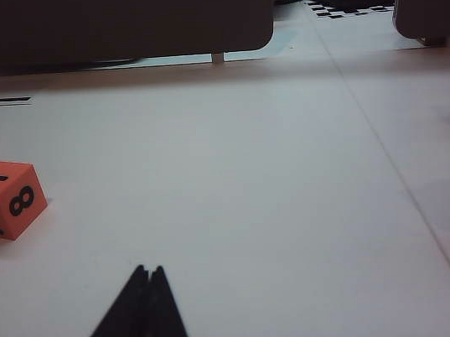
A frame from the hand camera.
| sideways alignment to the orange block @ <1, 199> | Left: 16cm |
| jaw tips to the orange block @ <1, 199> forward along the approach axis | 19cm |
